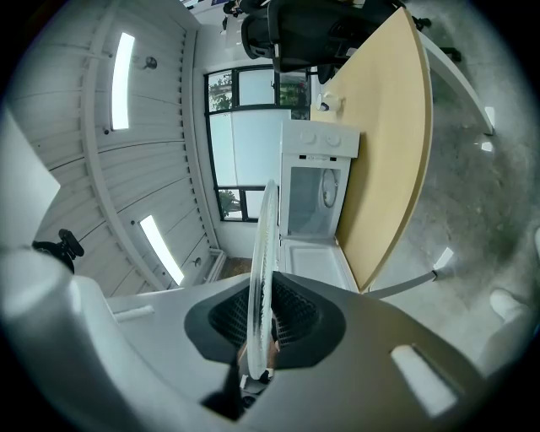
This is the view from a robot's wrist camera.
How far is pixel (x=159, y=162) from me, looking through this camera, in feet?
Approximately 7.1 feet

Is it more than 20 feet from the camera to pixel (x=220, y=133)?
No

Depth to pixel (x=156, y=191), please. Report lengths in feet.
Approximately 7.1 feet

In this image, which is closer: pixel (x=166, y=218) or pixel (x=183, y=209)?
Pixel (x=166, y=218)

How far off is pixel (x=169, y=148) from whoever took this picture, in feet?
Approximately 7.9 feet

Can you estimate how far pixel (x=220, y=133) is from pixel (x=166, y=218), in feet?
Approximately 8.3 feet

